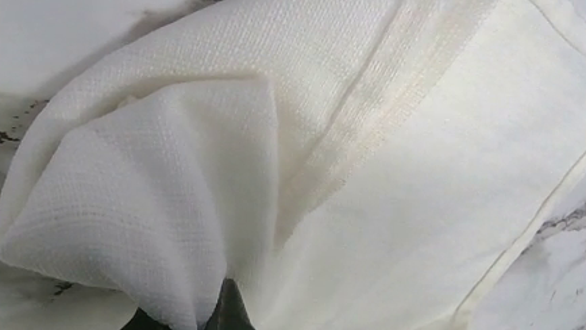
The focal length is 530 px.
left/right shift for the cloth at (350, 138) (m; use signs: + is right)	0.043
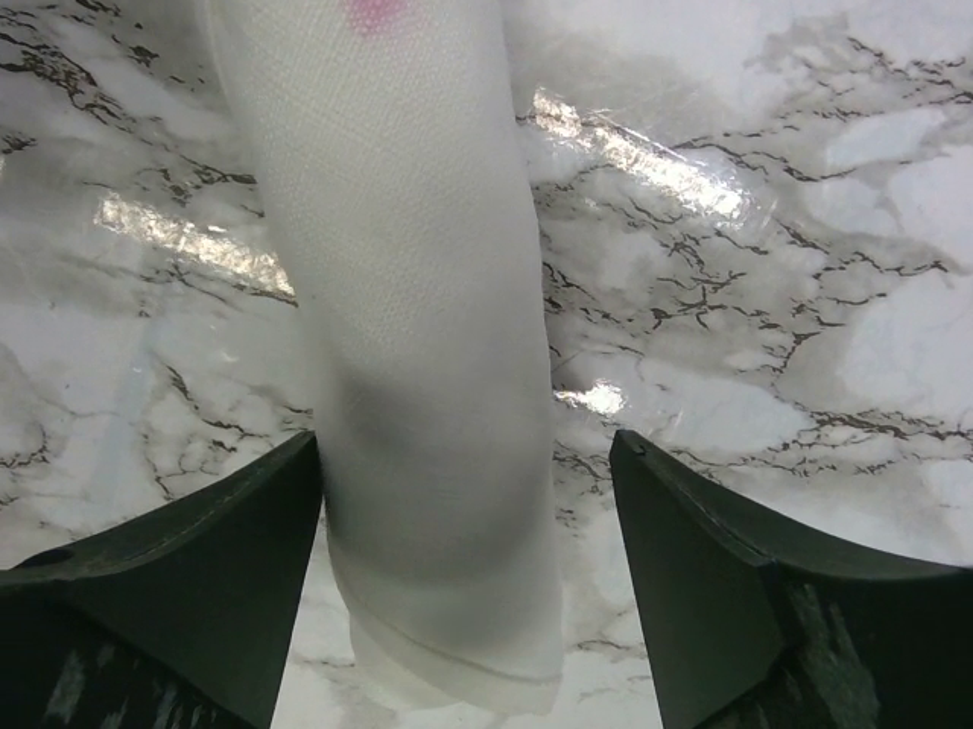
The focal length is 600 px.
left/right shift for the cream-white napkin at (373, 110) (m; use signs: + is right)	-0.014
